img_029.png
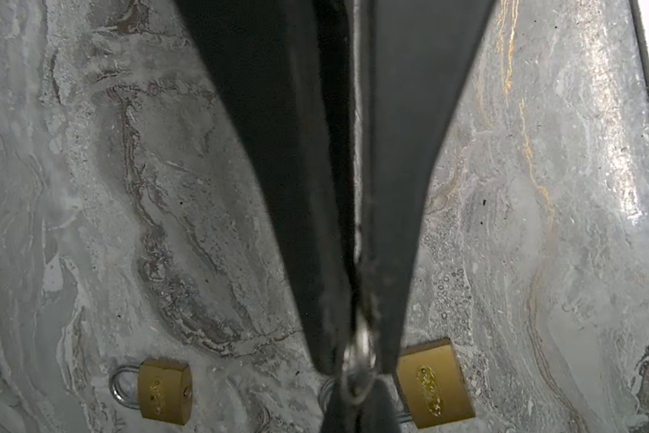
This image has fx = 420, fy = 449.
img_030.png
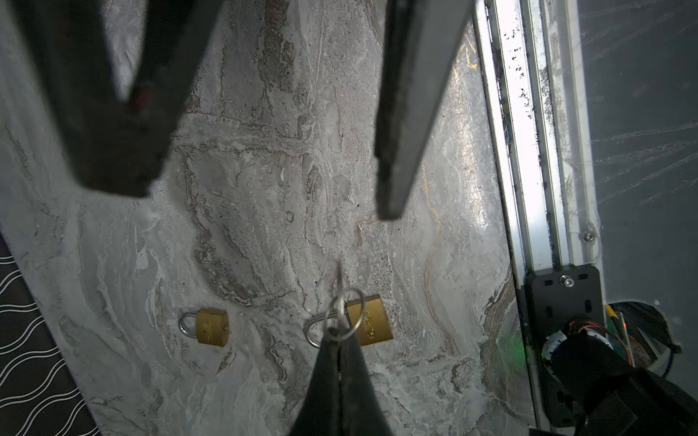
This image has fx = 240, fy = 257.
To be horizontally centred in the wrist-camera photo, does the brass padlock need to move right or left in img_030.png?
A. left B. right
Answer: B. right
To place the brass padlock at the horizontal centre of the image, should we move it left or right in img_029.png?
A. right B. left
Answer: B. left
